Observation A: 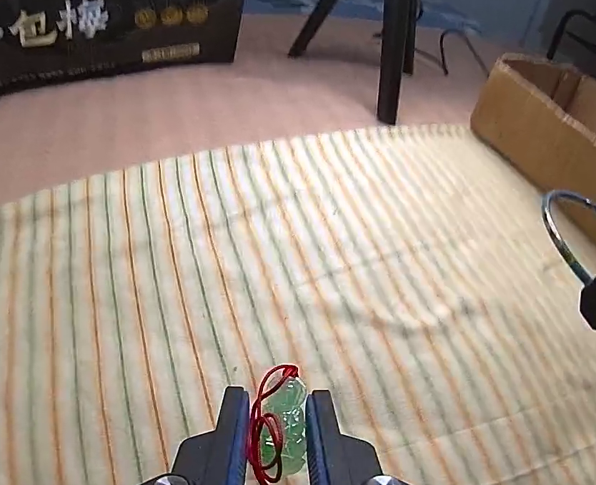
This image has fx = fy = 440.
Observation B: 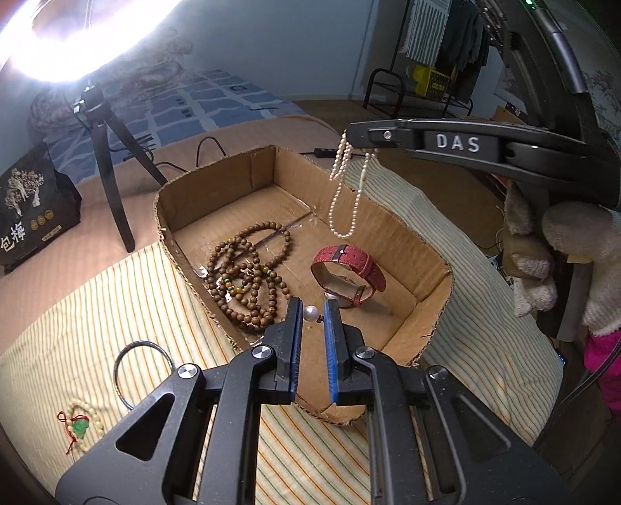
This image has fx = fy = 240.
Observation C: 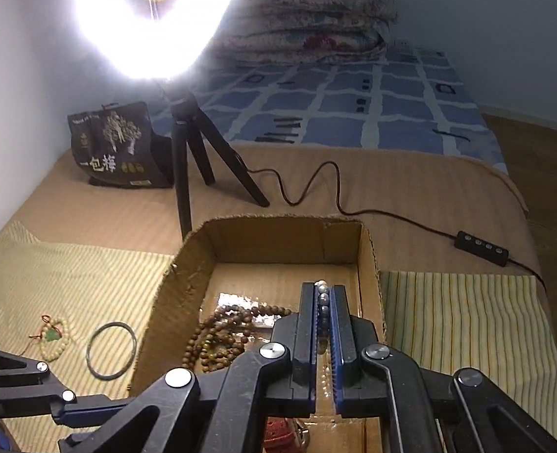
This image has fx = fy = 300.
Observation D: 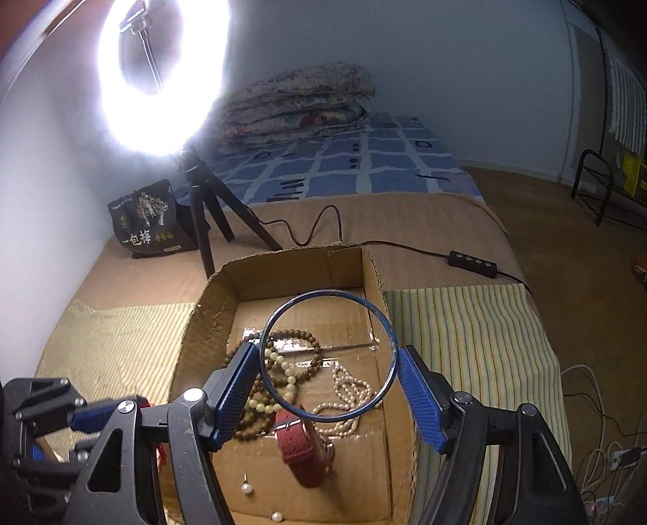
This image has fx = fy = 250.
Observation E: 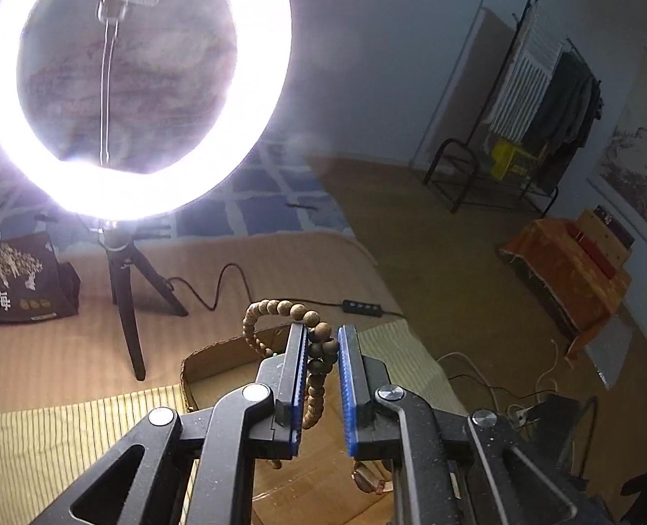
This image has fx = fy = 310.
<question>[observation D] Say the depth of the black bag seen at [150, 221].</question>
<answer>Approximately 392 mm.</answer>
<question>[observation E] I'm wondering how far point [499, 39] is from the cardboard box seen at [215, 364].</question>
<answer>Approximately 2457 mm.</answer>
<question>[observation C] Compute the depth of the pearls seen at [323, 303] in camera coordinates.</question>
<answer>Approximately 114 mm.</answer>
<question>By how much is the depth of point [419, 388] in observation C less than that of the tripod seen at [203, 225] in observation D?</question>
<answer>235 mm.</answer>
